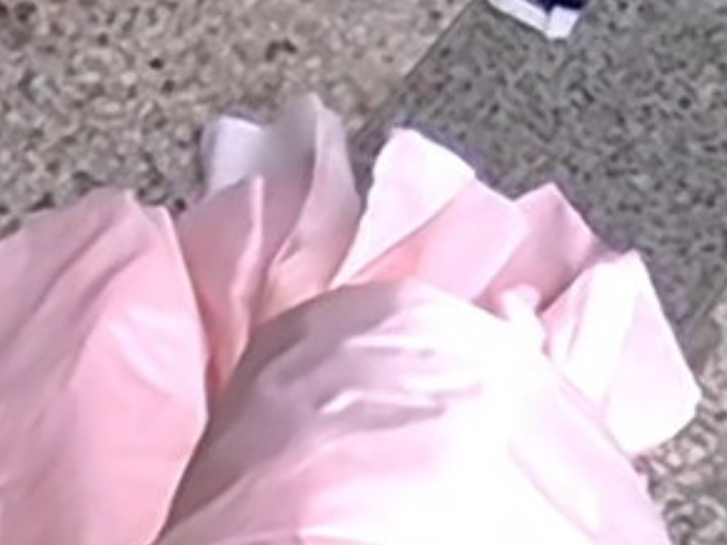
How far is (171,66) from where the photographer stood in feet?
3.643

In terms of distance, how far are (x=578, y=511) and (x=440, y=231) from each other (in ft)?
1.515

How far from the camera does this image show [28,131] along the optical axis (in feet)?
3.583

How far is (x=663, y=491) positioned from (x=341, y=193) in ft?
0.833

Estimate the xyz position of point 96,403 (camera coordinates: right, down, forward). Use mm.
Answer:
(-137, 68, 847)

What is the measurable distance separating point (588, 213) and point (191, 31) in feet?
1.009

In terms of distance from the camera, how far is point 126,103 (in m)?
1.099

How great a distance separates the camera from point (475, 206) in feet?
3.172

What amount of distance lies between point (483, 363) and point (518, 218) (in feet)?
1.600

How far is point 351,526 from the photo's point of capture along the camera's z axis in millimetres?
453

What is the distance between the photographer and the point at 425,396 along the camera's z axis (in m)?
0.484

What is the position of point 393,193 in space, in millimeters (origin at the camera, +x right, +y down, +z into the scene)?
(17, -45, 927)

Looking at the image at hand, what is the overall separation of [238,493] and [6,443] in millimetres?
406

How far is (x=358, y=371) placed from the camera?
0.493 m

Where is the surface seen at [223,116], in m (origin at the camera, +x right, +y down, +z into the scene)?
(-0.091, -0.102, 1.078)

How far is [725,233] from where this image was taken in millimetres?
993

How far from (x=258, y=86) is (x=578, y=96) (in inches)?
8.34

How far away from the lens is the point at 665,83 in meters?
1.058
